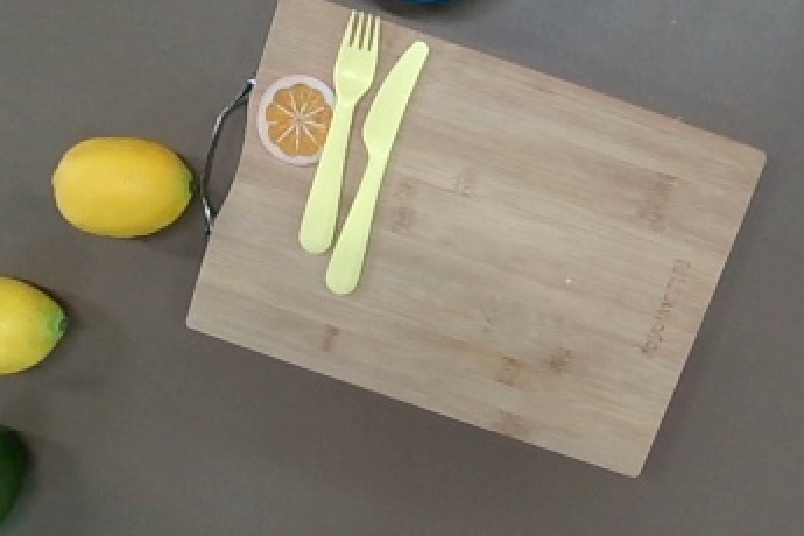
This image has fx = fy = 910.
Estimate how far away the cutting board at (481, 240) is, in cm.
60.2
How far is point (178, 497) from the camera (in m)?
0.650
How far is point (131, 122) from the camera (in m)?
0.606
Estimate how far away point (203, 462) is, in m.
0.644
